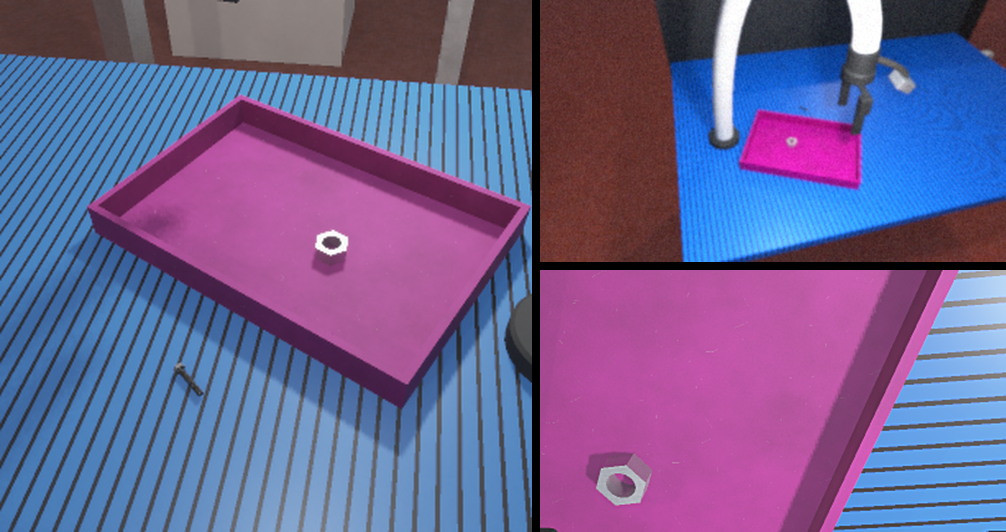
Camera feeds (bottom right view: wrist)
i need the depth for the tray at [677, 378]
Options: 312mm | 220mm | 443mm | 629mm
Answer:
312mm
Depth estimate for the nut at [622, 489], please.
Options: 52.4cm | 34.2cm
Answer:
34.2cm
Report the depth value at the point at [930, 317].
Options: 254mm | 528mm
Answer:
254mm
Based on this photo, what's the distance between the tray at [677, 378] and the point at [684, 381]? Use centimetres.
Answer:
0.4cm
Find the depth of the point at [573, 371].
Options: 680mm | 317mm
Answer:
317mm
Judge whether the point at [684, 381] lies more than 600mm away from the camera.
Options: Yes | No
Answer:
No
